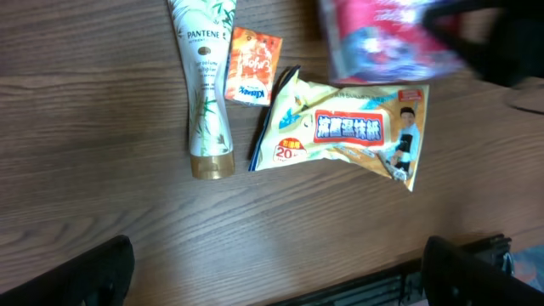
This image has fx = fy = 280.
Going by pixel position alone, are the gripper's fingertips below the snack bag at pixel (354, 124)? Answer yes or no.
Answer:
Yes
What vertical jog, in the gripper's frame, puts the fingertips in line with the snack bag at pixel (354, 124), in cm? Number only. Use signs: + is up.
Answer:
-4.2
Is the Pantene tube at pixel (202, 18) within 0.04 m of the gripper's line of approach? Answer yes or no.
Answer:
No
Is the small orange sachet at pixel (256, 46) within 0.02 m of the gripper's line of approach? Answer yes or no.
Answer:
No
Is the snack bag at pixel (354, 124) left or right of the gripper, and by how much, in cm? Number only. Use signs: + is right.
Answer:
9.7
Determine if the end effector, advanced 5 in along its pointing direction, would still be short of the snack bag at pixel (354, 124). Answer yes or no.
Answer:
Yes
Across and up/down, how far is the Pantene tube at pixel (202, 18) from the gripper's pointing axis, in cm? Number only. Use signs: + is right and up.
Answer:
(-6.6, 7.3)
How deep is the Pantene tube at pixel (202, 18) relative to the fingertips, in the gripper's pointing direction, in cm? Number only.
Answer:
21.9
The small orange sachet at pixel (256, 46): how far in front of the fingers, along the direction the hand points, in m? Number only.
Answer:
0.239
